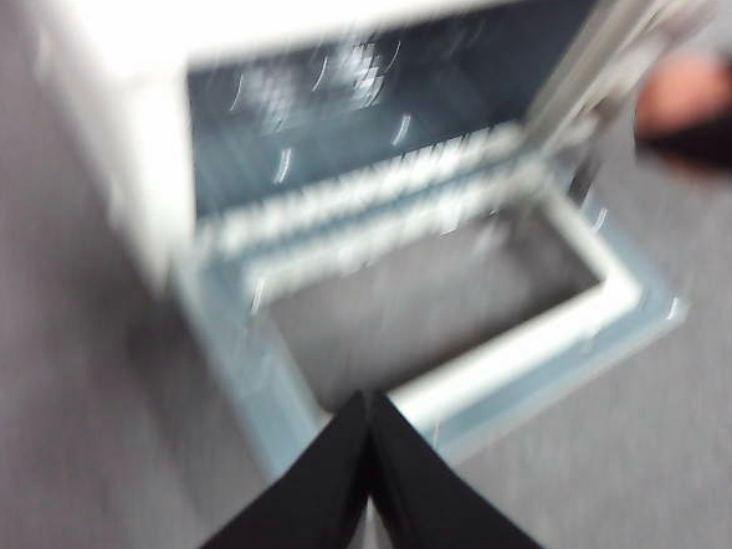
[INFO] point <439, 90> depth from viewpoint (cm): 47
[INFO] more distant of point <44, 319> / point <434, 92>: point <434, 92>
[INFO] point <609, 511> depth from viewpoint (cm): 35
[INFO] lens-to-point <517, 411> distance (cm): 32
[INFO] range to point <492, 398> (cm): 32
